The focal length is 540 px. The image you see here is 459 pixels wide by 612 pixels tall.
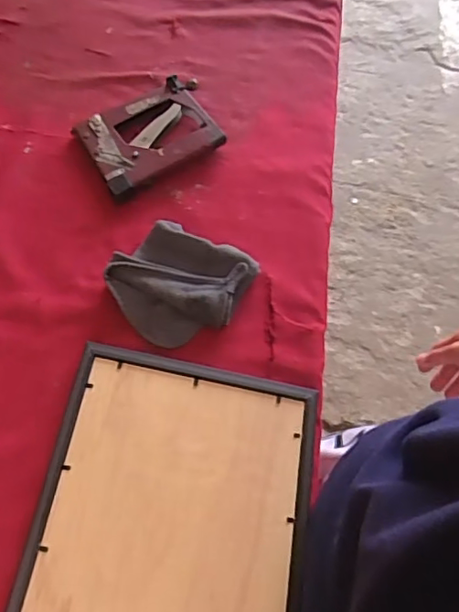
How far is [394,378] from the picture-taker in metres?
1.490

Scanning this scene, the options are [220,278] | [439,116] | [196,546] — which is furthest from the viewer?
[439,116]

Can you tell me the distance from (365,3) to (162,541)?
2184 mm

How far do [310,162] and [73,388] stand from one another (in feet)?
1.338

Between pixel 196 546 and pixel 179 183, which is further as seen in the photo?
pixel 179 183

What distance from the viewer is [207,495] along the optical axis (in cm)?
52.3

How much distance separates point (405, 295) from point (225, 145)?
40.74 inches

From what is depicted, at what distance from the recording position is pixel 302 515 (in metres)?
0.534

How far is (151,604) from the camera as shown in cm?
49.1

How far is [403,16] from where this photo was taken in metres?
2.077

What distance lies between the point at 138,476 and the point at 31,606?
13.3 cm

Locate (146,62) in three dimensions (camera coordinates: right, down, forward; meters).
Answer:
(-0.122, -0.358, 0.752)

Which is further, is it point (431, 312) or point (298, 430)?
point (431, 312)

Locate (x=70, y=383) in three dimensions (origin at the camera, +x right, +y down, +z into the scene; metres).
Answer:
(-0.164, 0.077, 0.554)

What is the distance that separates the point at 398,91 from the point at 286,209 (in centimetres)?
148.3

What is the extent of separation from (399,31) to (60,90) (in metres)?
1.763

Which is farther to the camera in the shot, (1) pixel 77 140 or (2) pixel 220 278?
(1) pixel 77 140

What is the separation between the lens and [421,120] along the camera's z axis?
1884mm

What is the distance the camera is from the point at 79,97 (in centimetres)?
70.7

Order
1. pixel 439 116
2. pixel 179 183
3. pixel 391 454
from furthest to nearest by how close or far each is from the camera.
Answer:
pixel 439 116 → pixel 179 183 → pixel 391 454

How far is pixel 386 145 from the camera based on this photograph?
5.946ft

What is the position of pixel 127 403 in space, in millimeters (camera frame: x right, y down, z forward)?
(-103, 94, 546)

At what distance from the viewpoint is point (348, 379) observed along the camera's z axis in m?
1.472
